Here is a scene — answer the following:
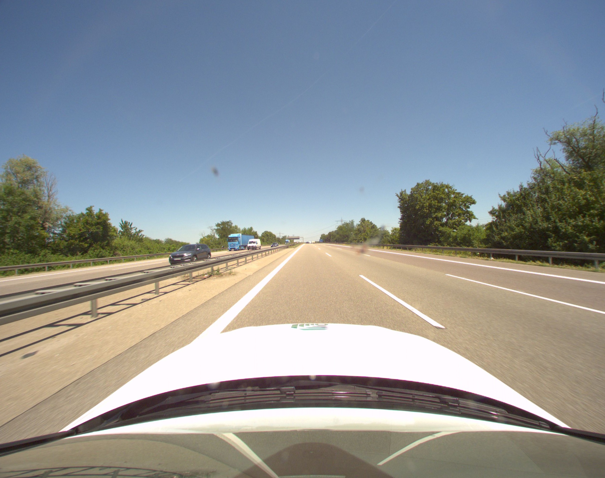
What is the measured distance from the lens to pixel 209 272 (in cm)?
1056

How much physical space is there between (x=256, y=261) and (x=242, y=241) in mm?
39745

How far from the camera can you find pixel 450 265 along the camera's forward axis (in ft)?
43.3

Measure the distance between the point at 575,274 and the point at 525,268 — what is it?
1.97m

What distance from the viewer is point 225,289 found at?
23.8ft

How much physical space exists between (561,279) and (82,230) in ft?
130

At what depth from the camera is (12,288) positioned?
10157 mm

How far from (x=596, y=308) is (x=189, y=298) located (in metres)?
9.57

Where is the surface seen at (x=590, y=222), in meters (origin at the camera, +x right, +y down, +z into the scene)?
(15.55, -0.82, 12.42)

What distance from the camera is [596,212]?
12578mm

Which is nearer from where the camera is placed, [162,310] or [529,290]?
[162,310]

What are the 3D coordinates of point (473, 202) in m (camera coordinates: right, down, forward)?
(22.41, -4.71, 30.45)

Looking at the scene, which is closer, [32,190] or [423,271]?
[423,271]

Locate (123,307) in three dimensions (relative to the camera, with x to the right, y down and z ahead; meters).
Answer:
(-4.50, 1.69, 5.55)

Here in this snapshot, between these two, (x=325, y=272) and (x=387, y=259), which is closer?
(x=325, y=272)

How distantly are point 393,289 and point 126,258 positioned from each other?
3274 centimetres

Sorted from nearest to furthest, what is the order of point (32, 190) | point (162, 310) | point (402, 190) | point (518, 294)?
point (162, 310) < point (518, 294) < point (32, 190) < point (402, 190)

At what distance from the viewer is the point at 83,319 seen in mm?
4702

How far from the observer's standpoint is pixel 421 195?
3346 centimetres

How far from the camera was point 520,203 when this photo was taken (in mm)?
17751

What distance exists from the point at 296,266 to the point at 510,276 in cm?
984

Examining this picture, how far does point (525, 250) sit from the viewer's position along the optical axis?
1565 centimetres

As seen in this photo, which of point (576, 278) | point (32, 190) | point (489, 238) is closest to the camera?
point (576, 278)
